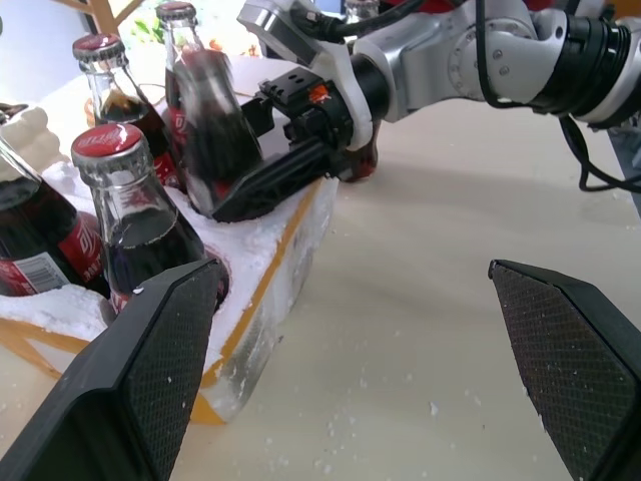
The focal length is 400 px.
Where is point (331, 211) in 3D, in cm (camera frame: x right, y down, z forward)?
(1.1, -2.8, 37.6)

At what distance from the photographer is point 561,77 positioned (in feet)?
0.787

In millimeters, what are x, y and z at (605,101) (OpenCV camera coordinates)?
(180, -89, 247)

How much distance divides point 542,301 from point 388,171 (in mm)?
382

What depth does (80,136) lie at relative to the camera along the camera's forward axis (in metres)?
0.160

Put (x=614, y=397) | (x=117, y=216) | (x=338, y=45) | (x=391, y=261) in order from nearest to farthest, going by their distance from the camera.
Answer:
(x=614, y=397) → (x=117, y=216) → (x=338, y=45) → (x=391, y=261)

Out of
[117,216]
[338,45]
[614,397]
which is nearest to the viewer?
[614,397]

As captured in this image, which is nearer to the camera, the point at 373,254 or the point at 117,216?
the point at 117,216

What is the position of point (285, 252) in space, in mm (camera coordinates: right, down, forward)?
(-22, 6, 254)

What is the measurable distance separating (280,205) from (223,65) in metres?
0.087

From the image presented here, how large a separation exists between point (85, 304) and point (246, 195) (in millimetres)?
104

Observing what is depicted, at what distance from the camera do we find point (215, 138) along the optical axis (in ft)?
0.767

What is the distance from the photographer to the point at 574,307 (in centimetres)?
7.0

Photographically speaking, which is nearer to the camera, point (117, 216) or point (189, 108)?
point (117, 216)

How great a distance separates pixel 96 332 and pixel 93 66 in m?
0.157

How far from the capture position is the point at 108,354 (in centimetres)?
6.2

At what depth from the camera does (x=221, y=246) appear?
0.773ft

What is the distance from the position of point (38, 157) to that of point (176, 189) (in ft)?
0.862

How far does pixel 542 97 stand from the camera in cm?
25.2

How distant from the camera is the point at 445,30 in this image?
23.6 cm

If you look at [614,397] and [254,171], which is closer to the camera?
[614,397]

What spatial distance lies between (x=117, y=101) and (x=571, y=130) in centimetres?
32.3

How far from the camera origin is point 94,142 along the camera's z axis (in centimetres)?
15.7
